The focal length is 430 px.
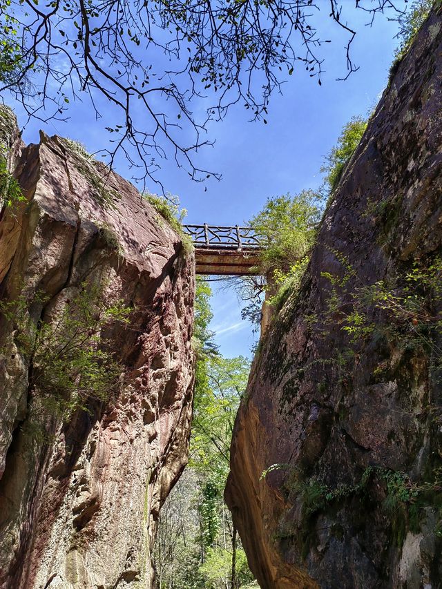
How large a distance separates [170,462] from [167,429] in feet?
3.87

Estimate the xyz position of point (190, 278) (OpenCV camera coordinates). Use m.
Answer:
(-0.82, -0.44, 11.78)

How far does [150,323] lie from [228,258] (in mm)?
6565

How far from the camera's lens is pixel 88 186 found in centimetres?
853

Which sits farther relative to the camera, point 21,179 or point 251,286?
point 251,286

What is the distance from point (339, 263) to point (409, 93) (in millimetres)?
3105

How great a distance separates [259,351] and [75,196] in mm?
5466

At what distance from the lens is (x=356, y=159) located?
8.73 metres

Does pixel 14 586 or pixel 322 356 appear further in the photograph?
pixel 322 356

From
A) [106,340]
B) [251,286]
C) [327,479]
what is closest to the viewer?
[327,479]

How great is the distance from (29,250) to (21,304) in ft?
3.26

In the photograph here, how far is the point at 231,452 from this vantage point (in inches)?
445

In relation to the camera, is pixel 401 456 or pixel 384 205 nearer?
pixel 401 456

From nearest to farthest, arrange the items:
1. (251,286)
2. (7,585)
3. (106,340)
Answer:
(7,585)
(106,340)
(251,286)

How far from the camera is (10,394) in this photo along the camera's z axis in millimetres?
5469

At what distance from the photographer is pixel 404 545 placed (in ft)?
14.2

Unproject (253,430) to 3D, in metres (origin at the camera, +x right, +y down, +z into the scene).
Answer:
(0.70, 2.91, 9.20)

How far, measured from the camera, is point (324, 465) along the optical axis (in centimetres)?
632

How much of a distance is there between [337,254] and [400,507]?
424cm

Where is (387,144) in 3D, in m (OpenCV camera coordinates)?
(2.96, -2.67, 7.66)

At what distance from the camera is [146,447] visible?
28.2ft

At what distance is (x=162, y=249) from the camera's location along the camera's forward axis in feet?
31.8

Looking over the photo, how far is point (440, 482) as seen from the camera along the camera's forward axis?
4070mm
